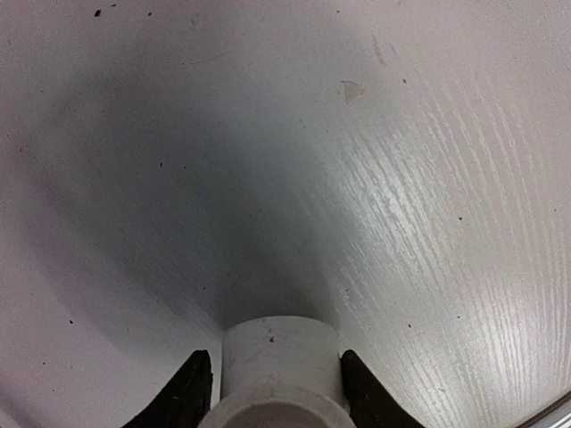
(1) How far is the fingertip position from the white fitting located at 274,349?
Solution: Around 0.7 inches.
